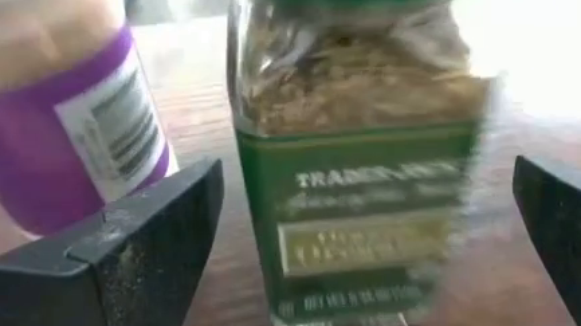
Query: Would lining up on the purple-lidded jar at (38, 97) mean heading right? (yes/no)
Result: no
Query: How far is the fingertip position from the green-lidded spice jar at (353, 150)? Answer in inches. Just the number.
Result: 1.4
